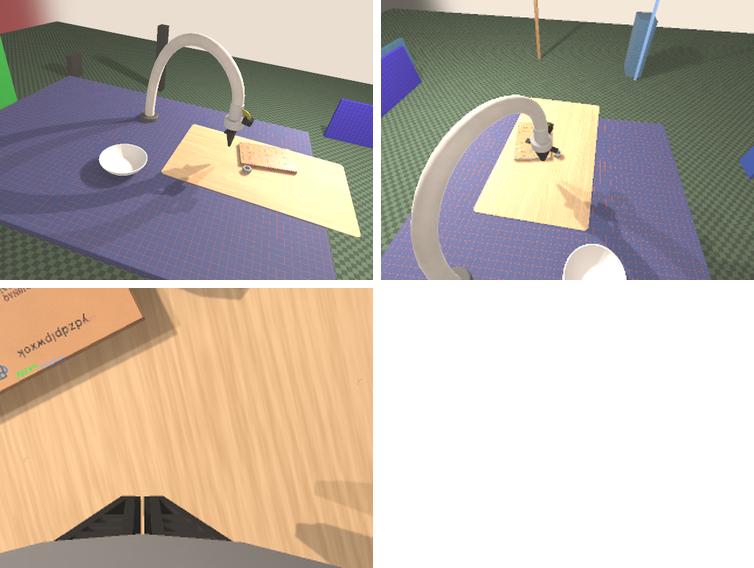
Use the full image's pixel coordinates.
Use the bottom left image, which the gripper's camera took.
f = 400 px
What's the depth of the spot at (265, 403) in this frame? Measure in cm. 19.5 centimeters
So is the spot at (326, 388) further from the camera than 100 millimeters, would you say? yes
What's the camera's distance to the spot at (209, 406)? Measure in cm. 19.3 centimeters
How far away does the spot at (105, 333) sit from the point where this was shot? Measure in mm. 170 millimeters
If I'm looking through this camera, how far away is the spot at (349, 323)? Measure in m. 0.192 meters
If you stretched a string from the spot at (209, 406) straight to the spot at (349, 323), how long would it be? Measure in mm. 74 millimeters
